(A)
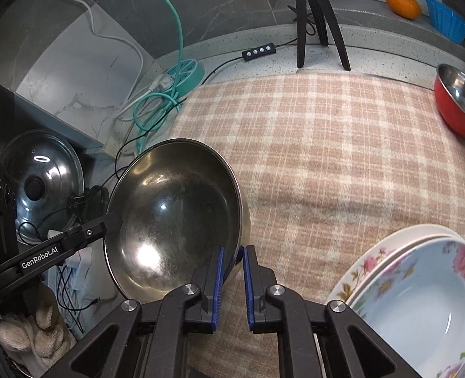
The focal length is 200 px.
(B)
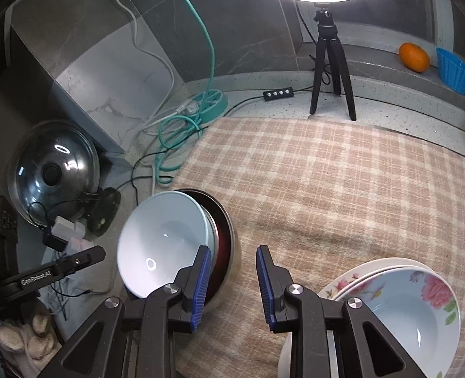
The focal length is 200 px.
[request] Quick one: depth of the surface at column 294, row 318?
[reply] 2.4 inches
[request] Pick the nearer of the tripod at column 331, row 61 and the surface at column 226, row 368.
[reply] The surface at column 226, row 368
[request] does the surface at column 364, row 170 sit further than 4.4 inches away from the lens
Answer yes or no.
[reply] Yes
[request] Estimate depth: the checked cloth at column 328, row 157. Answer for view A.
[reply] 7.5 inches
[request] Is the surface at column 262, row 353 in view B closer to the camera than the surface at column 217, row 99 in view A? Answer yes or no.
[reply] Yes
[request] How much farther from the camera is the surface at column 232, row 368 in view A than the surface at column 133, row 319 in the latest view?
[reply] 3.8 inches
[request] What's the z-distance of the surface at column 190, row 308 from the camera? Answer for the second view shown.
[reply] 2.6 inches
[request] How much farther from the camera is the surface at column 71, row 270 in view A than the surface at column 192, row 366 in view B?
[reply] 6.6 inches
